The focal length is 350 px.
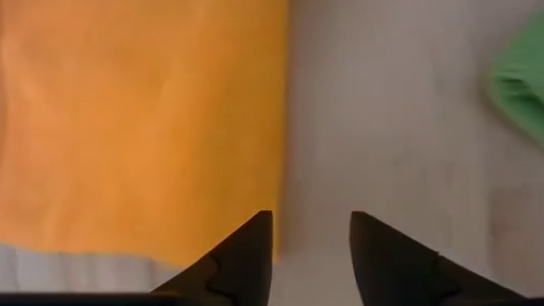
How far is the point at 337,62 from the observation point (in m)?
0.153

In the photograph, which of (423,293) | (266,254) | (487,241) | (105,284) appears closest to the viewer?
(423,293)

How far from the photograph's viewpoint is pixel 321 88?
15.4 centimetres

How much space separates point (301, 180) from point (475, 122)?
2.99 inches

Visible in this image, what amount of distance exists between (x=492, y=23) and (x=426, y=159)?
0.059m

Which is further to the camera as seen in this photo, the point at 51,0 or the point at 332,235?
the point at 51,0

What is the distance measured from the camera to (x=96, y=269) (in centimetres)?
18.6

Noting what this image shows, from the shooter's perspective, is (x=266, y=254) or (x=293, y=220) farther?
(x=293, y=220)

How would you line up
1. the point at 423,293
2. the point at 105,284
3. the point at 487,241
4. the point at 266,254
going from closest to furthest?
the point at 423,293, the point at 266,254, the point at 487,241, the point at 105,284

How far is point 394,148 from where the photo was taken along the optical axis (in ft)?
0.474

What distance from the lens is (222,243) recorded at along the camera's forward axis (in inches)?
3.16

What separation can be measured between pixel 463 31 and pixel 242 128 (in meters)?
0.100

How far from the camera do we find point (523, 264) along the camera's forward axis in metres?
0.129

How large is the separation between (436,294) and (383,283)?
0.83 inches

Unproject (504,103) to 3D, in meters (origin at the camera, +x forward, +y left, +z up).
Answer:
(0.127, -0.088, 0.019)

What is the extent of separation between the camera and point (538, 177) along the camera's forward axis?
129 millimetres

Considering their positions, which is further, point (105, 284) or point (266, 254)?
point (105, 284)

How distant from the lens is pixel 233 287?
60 millimetres

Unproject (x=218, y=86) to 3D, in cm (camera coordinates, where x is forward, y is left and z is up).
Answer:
(15.3, 2.3, 2.9)

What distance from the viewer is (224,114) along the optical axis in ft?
0.502

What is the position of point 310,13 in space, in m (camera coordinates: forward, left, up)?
(0.156, -0.018, 0.062)

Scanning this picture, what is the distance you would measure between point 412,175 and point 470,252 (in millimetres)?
39
